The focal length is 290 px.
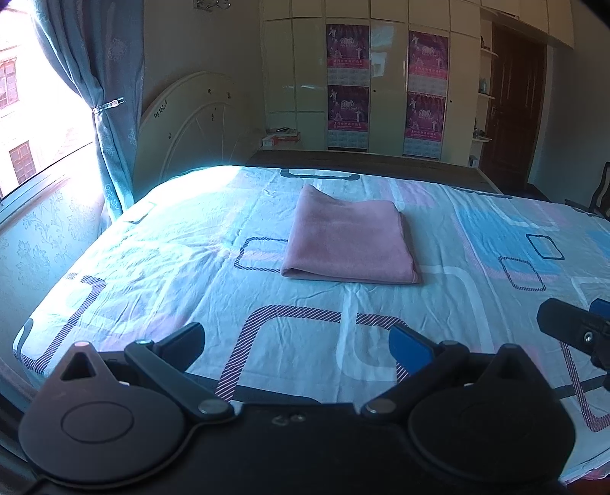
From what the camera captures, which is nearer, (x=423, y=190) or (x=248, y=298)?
(x=248, y=298)

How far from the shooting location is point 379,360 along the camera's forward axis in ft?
1.204

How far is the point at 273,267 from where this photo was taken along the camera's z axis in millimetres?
534

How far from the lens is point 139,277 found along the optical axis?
1.655ft

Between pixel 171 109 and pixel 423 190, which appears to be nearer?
pixel 423 190

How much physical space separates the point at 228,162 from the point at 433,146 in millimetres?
2006

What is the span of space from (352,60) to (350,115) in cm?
55.8

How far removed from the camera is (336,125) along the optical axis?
2.531 meters

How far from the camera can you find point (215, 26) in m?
1.317

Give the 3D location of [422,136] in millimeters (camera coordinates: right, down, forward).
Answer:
(1220, -1208, 2432)

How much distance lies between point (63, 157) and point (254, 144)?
175.2 cm

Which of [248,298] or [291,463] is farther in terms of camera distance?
[248,298]

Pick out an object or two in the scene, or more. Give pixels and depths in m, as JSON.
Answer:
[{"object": "folded pink cloth", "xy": [349, 240], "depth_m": 0.537}]

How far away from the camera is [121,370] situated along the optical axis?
7.9cm

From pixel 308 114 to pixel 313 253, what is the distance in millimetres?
2454

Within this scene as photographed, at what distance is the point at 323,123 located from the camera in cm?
254.5

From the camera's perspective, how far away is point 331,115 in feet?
8.148

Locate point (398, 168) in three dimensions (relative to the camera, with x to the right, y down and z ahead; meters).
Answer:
(0.717, -0.641, 1.875)
